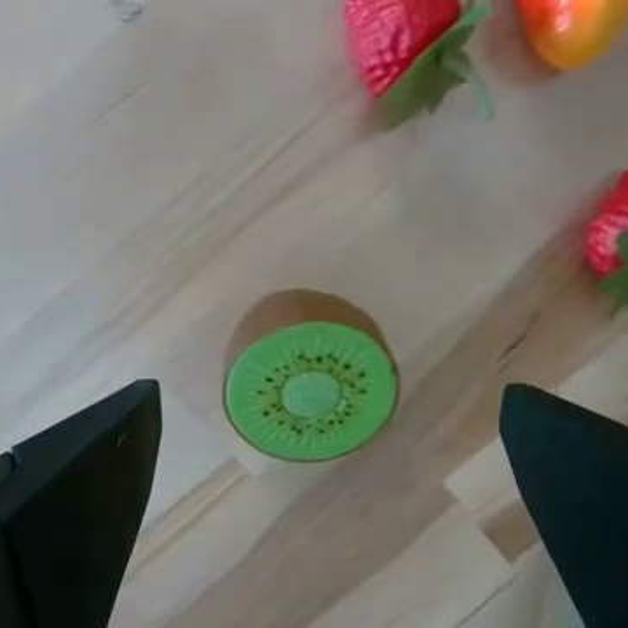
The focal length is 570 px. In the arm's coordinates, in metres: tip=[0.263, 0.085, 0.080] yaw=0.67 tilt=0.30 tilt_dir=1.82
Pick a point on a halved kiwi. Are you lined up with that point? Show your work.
Halved kiwi: at (311, 393)
Going straight down, the gripper lands at: (298, 378)
Error right in the picture ≈ 0.004 m
Error up in the picture ≈ -0.005 m
Picture right, in the arm's axes = (cos(yaw), sin(yaw)) = (cos(0.67), sin(0.67)) = (0.784, 0.621)
Picture up, in the arm's axes = (-sin(yaw), cos(yaw)) = (-0.621, 0.784)
Move = error right × picture right + error up × picture up = 0.004 × (0.784, 0.621) + (-0.005) × (-0.621, 0.784) = (0.006, -0.001) m
Goal = tip + move = (0.263, 0.085) + (0.006, -0.001) = (0.269, 0.084) m
Length of the move = √(0.006² + (-0.001)²) = 0.006 m
Lined up (within 0.02 m)? 0.006 < 0.02, so yes
